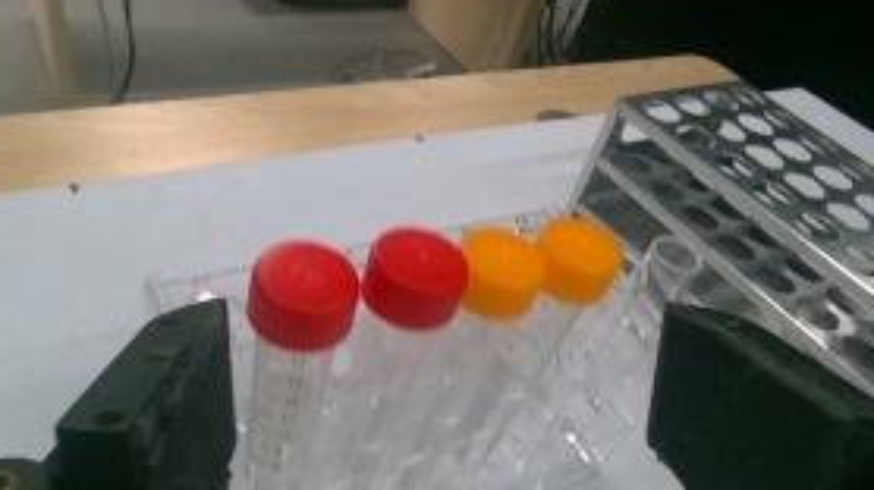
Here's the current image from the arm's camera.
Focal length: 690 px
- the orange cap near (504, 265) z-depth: 15 cm
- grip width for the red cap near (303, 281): 2 cm
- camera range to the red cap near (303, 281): 13 cm
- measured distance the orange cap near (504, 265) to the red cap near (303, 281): 5 cm
